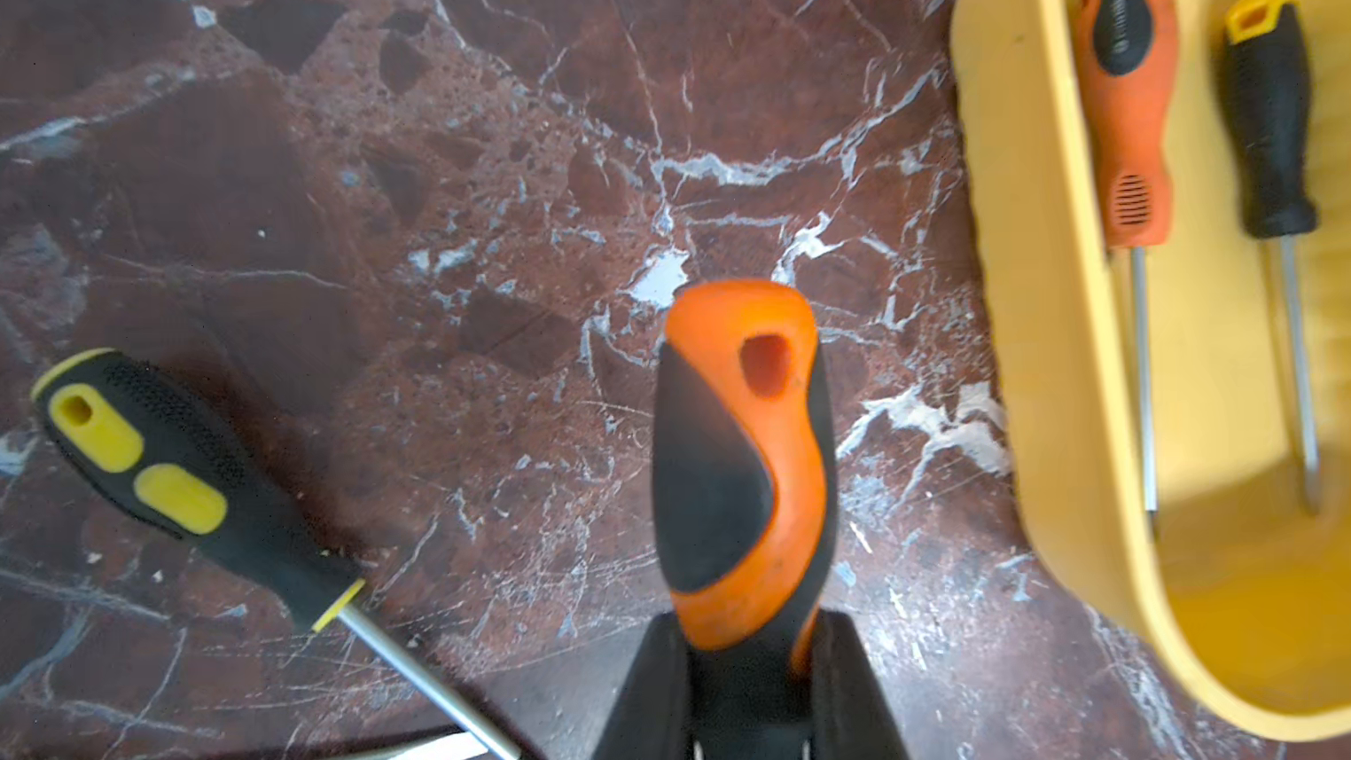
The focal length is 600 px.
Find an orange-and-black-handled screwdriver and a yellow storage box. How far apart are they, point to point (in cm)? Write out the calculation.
Orange-and-black-handled screwdriver: pixel (746, 474), depth ≈ 7.1 cm
Yellow storage box: pixel (1343, 617), depth ≈ 19.3 cm
Difference across the image ≈ 20.7 cm
Depth difference = 19.3 − 7.1 = 12.2 cm
Distance = √(difference across the image² + depth difference²) = √(20.7² + 12.2²) = 24.0 cm
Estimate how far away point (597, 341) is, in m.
0.186
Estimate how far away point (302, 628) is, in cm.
15.1
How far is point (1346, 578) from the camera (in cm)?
20.8
